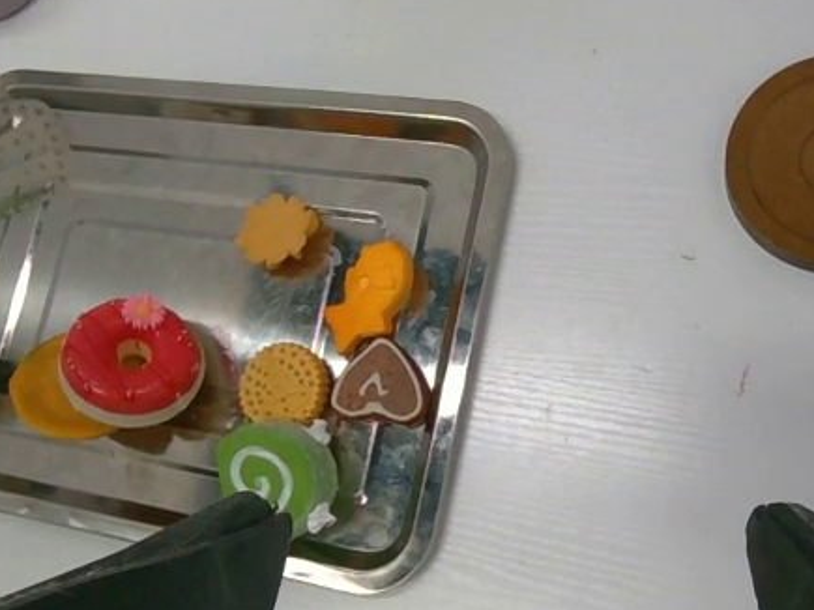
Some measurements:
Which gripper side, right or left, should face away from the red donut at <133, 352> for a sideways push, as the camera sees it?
right

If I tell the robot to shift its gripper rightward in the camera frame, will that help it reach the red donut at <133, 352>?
no

